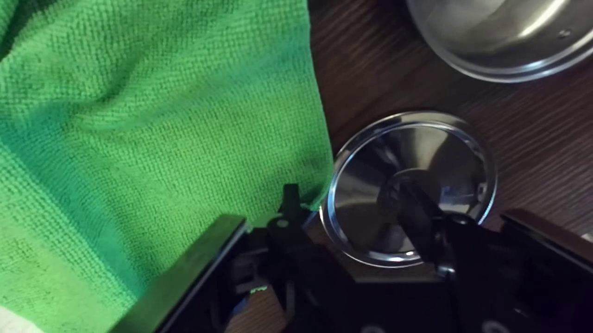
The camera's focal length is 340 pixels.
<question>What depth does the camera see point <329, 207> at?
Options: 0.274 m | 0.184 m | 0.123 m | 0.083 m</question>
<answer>0.184 m</answer>
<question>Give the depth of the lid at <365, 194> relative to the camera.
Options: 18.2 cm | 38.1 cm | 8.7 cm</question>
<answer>18.2 cm</answer>
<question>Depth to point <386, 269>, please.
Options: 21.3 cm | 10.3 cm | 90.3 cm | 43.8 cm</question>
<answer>21.3 cm</answer>
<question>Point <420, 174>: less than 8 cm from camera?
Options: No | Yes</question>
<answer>No</answer>
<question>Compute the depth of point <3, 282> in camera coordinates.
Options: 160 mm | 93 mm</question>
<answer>160 mm</answer>
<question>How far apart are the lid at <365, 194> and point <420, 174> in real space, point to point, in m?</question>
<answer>0.031 m</answer>
